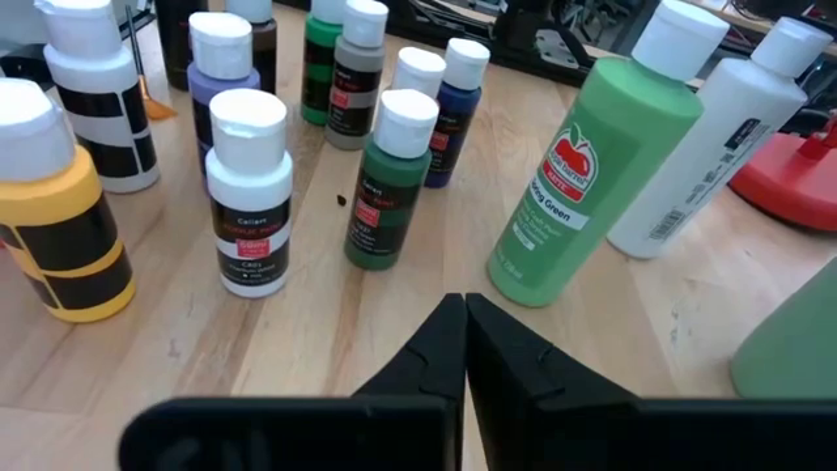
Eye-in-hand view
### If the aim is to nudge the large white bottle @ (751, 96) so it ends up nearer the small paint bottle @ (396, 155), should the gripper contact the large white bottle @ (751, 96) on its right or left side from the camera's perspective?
Right

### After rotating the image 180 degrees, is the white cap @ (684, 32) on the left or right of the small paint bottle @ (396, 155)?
Left

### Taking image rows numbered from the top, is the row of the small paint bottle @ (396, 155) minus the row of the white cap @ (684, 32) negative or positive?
Positive

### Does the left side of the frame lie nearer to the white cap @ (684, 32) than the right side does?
No

